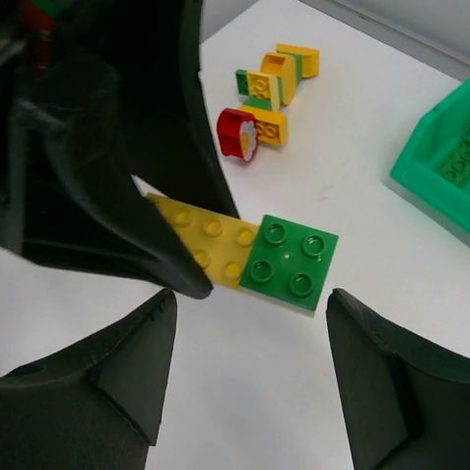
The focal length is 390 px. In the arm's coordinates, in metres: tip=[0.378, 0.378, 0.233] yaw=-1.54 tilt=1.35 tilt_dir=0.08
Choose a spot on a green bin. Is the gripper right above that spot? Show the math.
Green bin: at (428, 186)
Going straight down, the gripper lands at: (252, 299)
Error right in the picture ≈ 0.132 m
Error up in the picture ≈ 0.173 m
Picture right, in the arm's axes = (cos(yaw), sin(yaw)) = (cos(-1.54), sin(-1.54)) = (0.031, -1.000)
Picture up, in the arm's axes = (-sin(yaw), cos(yaw)) = (1.000, 0.031)
Move = error right × picture right + error up × picture up = 0.132 × (0.031, -1.000) + 0.173 × (1.000, 0.031) = (0.177, -0.127) m
Target = tip + move = (0.378, 0.378) + (0.177, -0.127) = (0.555, 0.251) m
Length of the move = √(0.177² + (-0.127)²) = 0.218 m
Lined up (within 0.02 m)? 0.218 ≥ 0.02, so no
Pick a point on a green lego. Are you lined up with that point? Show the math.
Green lego: at (291, 259)
Going straight down, the gripper lands at: (252, 299)
Error right in the picture ≈ 0.016 m
Error up in the picture ≈ 0.015 m
Picture right, in the arm's axes = (cos(yaw), sin(yaw)) = (cos(-1.54), sin(-1.54)) = (0.031, -1.000)
Picture up, in the arm's axes = (-sin(yaw), cos(yaw)) = (1.000, 0.031)
Move = error right × picture right + error up × picture up = 0.016 × (0.031, -1.000) + 0.015 × (1.000, 0.031) = (0.015, -0.016) m
Target = tip + move = (0.378, 0.378) + (0.015, -0.016) = (0.393, 0.362) m
Length of the move = √(0.015² + (-0.016)²) = 0.022 m
Lined up (within 0.02 m)? 0.022 ≥ 0.02, so no
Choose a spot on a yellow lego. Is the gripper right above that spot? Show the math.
Yellow lego: at (208, 240)
Going straight down, the gripper lands at: (252, 299)
Error right in the picture ≈ -0.024 m
Error up in the picture ≈ 0.035 m
Picture right, in the arm's axes = (cos(yaw), sin(yaw)) = (cos(-1.54), sin(-1.54)) = (0.031, -1.000)
Picture up, in the arm's axes = (-sin(yaw), cos(yaw)) = (1.000, 0.031)
Move = error right × picture right + error up × picture up = -0.024 × (0.031, -1.000) + 0.035 × (1.000, 0.031) = (0.034, 0.025) m
Target = tip + move = (0.378, 0.378) + (0.034, 0.025) = (0.412, 0.403) m
Length of the move = √(0.034² + 0.025²) = 0.042 m
Lined up (within 0.02 m)? 0.042 ≥ 0.02, so no
